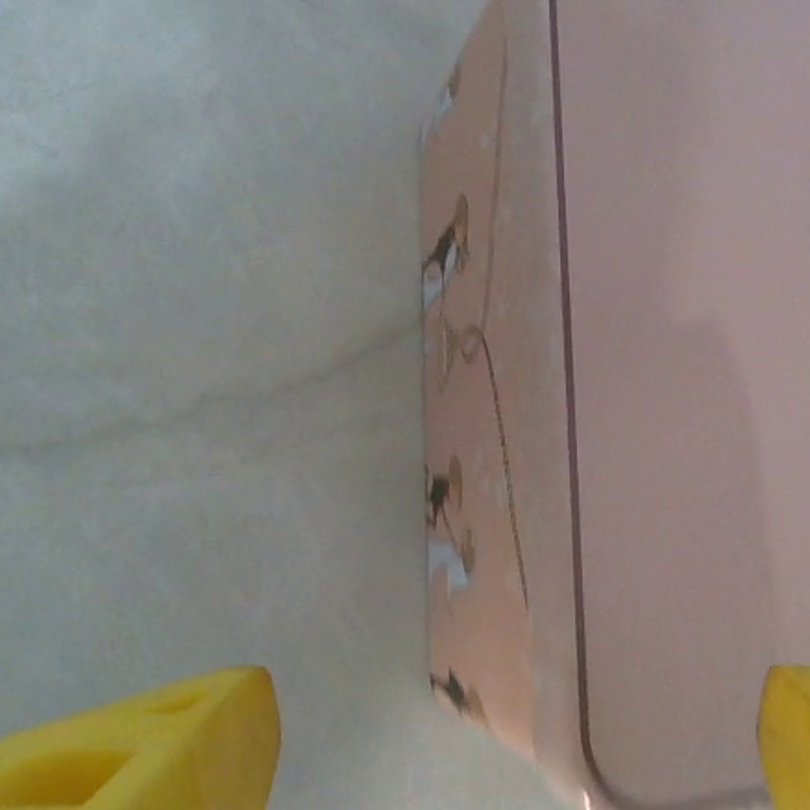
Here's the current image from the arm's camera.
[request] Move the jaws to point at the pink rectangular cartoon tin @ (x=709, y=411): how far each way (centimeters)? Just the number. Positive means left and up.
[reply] -3.5, 1.8
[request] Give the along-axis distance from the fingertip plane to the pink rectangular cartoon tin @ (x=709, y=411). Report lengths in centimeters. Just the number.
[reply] 5.1
